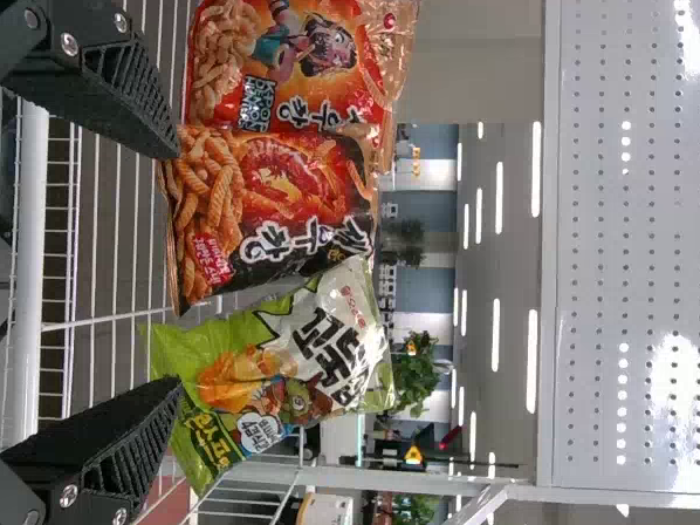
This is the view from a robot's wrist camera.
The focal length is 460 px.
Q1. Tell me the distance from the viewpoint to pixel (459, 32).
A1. ~148.1 centimeters.

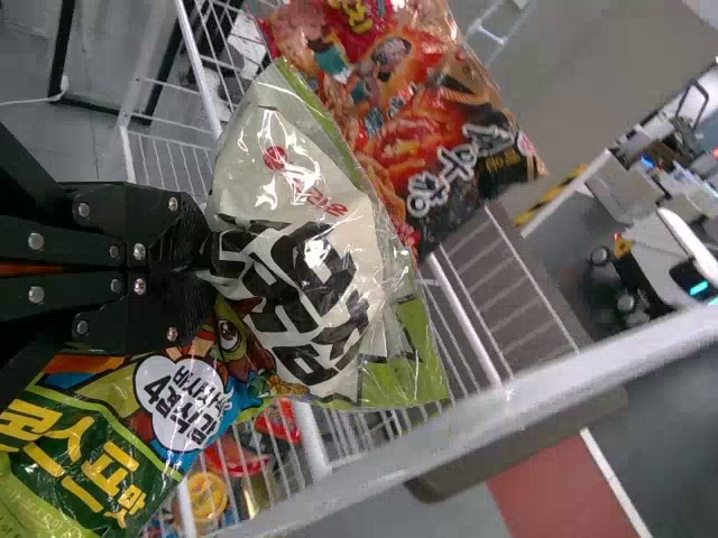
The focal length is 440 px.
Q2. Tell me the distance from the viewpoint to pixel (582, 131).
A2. ~189.6 centimeters.

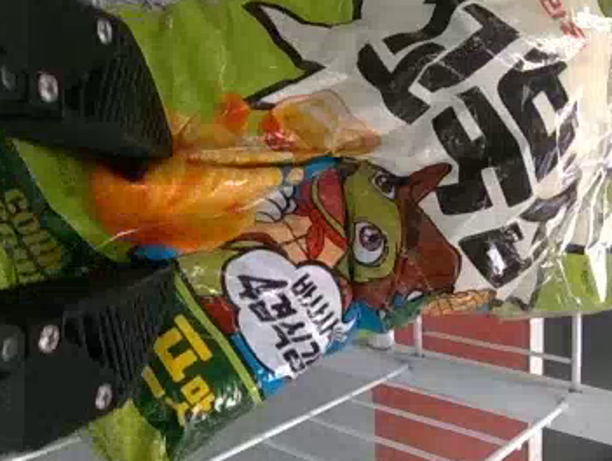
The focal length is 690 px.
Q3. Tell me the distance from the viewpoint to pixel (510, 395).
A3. ~26.3 centimeters.

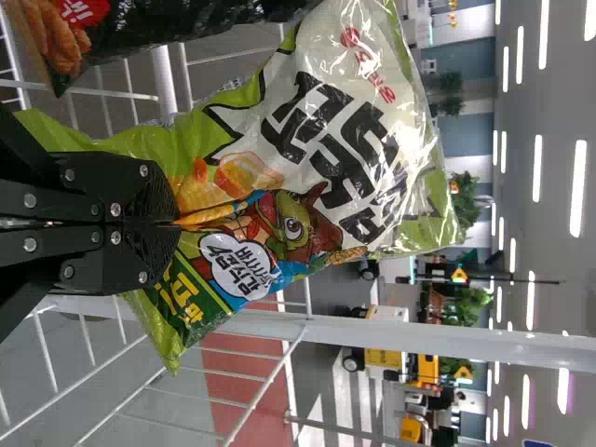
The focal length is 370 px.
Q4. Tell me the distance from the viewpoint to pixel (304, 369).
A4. ~304.5 centimeters.

